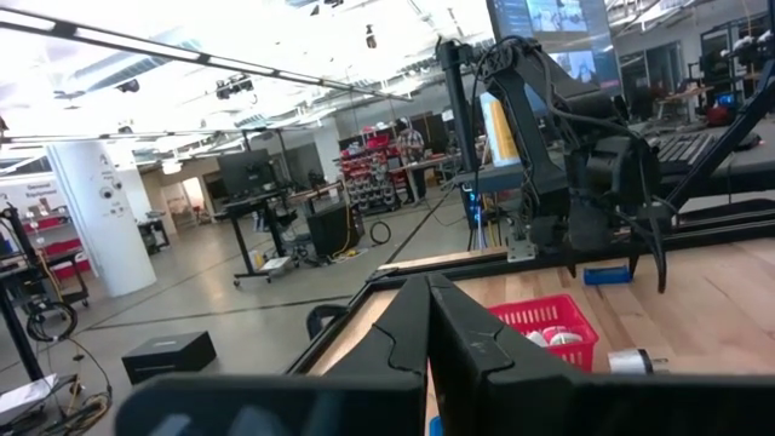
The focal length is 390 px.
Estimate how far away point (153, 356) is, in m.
2.616
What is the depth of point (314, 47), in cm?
495.8
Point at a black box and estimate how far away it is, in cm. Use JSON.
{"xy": [176, 353], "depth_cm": 255.3}
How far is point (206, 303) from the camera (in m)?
3.988
